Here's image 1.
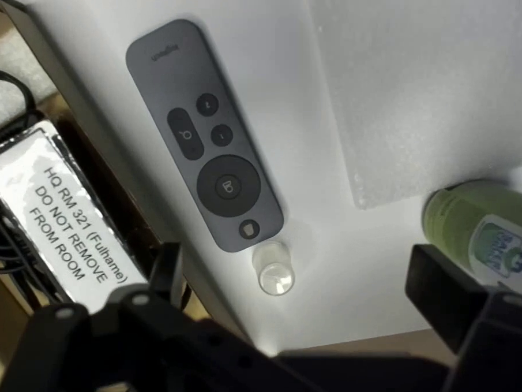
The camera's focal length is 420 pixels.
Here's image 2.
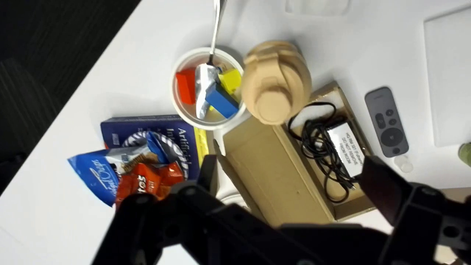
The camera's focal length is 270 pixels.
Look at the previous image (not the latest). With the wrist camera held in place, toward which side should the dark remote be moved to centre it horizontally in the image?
right
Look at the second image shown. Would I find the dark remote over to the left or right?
right
